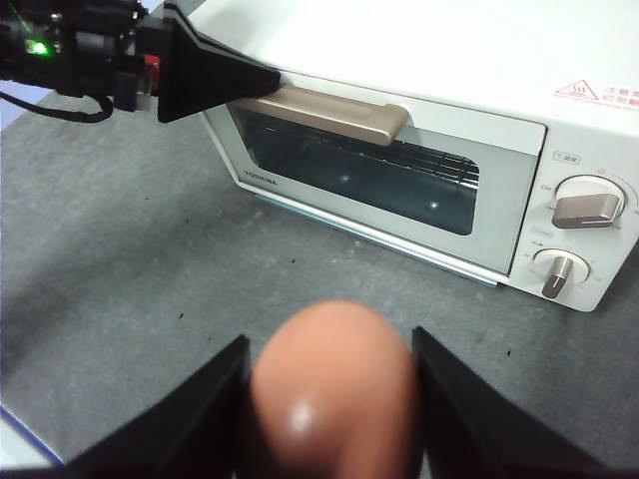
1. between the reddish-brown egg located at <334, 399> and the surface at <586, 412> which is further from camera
surface at <586, 412>
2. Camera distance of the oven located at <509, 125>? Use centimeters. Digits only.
25.0
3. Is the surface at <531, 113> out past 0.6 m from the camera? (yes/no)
No
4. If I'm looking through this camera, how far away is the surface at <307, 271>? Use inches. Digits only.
17.5
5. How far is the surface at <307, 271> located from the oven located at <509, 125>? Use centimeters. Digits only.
24.8
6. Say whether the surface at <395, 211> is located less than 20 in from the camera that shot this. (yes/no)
Yes
